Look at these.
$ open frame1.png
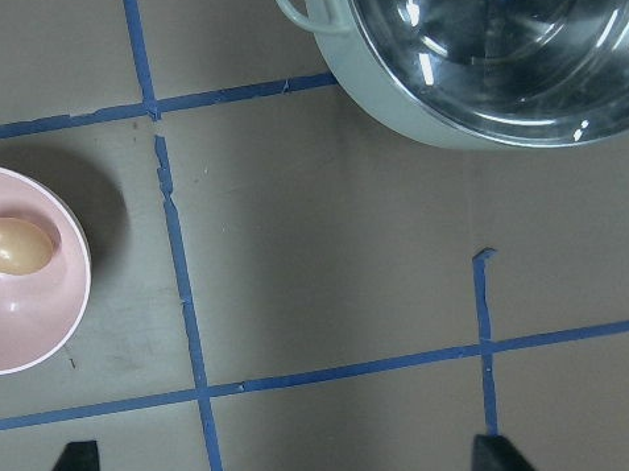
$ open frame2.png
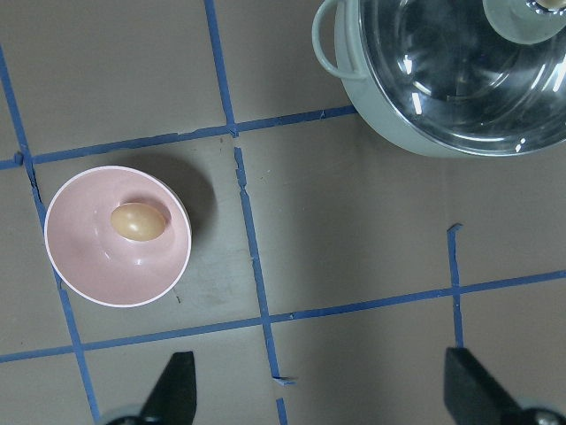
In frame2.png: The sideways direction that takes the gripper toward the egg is left.
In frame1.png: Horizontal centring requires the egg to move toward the right.
